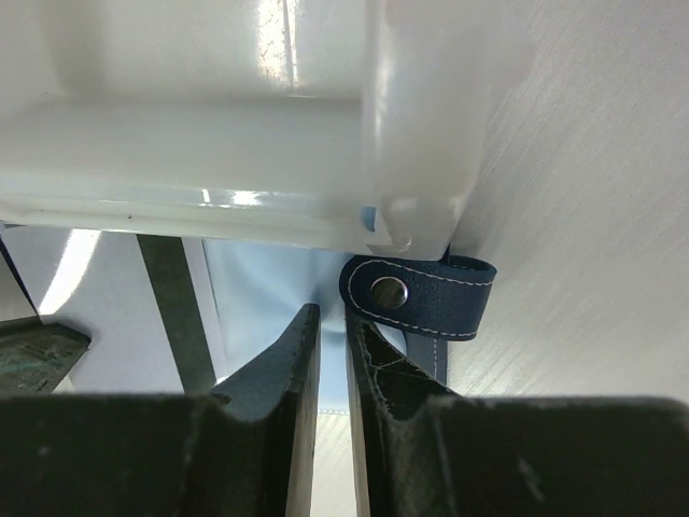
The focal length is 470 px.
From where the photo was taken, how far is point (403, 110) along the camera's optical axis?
0.113 m

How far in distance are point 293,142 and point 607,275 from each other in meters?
0.094

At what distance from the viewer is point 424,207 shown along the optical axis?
12.4 centimetres

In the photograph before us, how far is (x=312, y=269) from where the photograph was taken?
0.459 ft

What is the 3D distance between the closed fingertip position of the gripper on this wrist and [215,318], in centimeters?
4.1

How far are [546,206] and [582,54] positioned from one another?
3.7 cm

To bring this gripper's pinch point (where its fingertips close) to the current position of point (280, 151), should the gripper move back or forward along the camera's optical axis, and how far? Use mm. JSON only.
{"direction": "back", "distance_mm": 35}

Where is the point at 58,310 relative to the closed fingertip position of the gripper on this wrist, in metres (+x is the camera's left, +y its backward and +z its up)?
(0.100, -0.017, -0.002)

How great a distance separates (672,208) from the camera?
4.59 inches

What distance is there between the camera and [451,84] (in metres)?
0.110

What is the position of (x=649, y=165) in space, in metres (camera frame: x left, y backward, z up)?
(-0.073, -0.112, 0.022)

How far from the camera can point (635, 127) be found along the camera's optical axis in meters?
0.108

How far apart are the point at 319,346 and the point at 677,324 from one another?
10.6 cm

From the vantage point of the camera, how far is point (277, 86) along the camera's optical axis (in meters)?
0.118

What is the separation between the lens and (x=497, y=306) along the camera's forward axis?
144mm

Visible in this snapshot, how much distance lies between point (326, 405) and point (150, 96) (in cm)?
12.2

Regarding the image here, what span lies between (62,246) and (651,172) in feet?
0.566

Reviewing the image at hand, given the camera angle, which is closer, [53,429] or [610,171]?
[53,429]

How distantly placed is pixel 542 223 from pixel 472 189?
0.021m

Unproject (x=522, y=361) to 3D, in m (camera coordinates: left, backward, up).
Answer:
(-0.059, -0.154, -0.034)

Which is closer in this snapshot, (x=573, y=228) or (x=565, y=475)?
(x=565, y=475)

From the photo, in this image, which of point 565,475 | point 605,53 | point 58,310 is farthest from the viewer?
point 58,310

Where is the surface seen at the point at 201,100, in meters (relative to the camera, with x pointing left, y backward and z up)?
(0.038, -0.124, 0.042)

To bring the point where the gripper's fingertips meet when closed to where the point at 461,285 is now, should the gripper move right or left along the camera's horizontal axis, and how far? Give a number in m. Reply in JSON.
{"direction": "right", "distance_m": 0.035}

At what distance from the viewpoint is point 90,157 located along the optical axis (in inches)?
4.37

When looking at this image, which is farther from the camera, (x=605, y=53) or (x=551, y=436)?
(x=605, y=53)

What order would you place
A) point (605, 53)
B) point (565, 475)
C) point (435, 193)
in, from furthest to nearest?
point (435, 193) → point (605, 53) → point (565, 475)
